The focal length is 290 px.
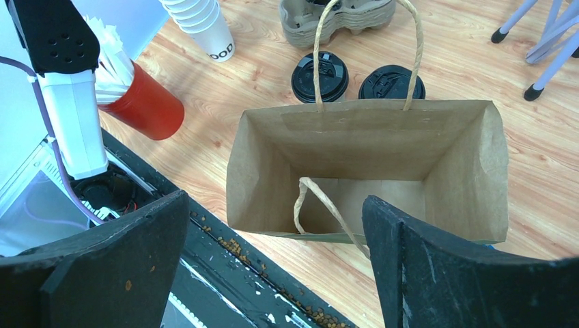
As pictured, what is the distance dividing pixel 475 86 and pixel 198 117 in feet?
1.75

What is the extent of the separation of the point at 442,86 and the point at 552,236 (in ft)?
0.92

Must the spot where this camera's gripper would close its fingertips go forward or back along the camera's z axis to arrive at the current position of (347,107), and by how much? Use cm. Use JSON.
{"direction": "forward", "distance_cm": 11.8}

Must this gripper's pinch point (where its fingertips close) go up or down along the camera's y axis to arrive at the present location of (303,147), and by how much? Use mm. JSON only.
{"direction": "up", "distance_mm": 36}

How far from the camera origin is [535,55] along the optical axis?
1.528ft

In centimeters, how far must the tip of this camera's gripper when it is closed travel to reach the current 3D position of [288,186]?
27.6

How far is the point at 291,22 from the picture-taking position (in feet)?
1.84

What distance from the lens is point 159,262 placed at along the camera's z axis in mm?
114

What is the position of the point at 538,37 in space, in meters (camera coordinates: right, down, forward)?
(0.438, -0.217, 0.505)

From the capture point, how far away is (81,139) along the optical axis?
0.41 m

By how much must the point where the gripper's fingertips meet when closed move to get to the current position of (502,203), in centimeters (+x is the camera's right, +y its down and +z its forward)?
(16.2, 1.2, 6.1)

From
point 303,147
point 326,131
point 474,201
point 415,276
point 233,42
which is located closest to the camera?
point 415,276

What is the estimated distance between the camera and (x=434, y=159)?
1.213 feet

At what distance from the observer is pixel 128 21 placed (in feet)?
2.40

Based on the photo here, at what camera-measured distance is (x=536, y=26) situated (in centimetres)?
51.1

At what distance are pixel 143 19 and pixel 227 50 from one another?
0.30 meters

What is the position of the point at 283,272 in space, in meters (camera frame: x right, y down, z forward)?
(-0.005, 0.187, 0.498)

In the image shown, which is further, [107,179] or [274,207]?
[107,179]

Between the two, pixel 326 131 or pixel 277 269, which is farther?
pixel 277 269

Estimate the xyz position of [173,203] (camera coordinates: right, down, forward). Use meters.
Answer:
(-0.050, 0.018, 0.128)

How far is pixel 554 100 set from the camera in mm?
467

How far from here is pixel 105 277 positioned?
0.267 feet

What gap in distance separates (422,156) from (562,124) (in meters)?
0.28

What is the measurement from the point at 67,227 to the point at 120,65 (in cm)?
38.4

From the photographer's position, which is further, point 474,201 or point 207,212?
point 207,212

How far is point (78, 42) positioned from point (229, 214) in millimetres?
257

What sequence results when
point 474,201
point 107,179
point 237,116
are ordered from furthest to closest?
point 237,116 > point 107,179 > point 474,201
